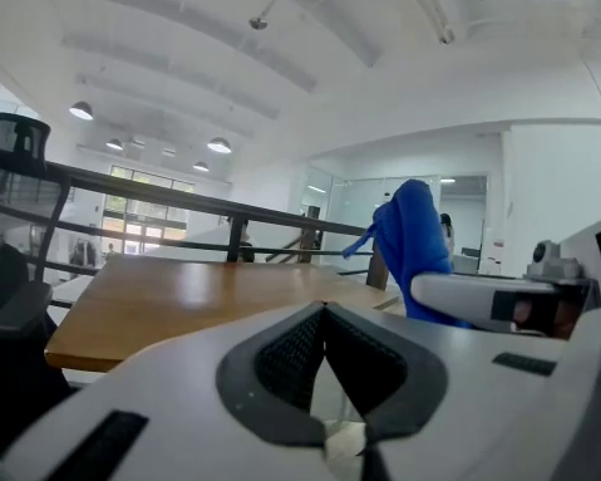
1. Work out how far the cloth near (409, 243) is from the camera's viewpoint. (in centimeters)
Looks like 13.5 centimeters.
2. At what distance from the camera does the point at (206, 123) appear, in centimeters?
That's 432.8 centimeters.
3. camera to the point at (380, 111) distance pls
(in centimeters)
About 191.6 centimeters from the camera.
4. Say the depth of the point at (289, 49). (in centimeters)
Looks like 211.8 centimeters.
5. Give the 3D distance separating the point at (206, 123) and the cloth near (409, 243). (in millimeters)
They're about 5890 millimeters apart.
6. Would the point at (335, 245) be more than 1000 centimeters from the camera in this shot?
No.
